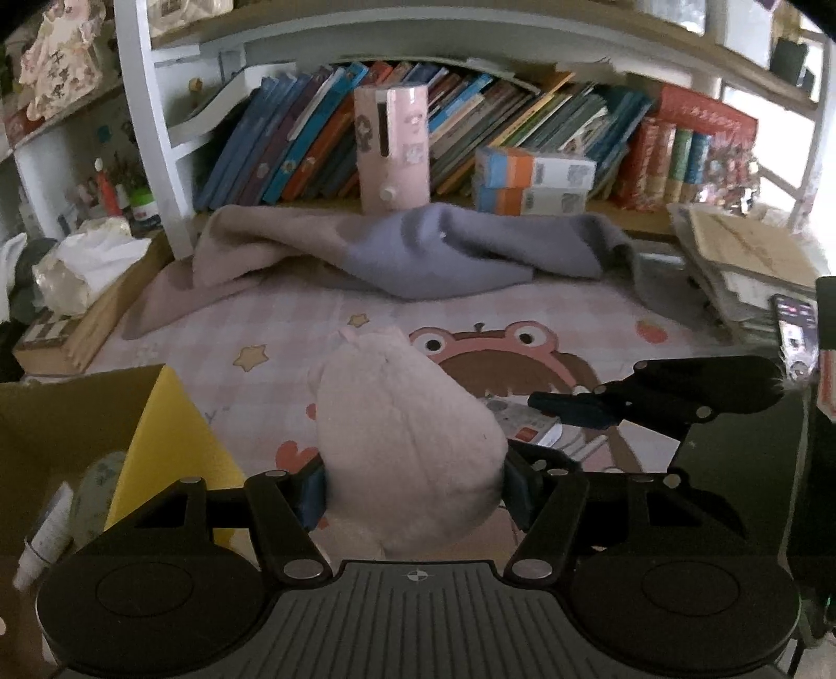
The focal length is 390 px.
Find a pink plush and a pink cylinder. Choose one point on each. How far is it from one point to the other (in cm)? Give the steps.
Pink plush: pixel (413, 453), depth ≈ 11.7 cm
Pink cylinder: pixel (390, 116), depth ≈ 34.8 cm
Gap in the image plane ≈ 28.3 cm
Depth gap = 34.8 − 11.7 = 23.1 cm
Total distance = √(gap in the image plane² + depth gap²) = √(28.3² + 23.1²) = 36.5 cm
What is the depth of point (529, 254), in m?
0.402
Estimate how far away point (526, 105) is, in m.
0.404
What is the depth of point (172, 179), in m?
0.391
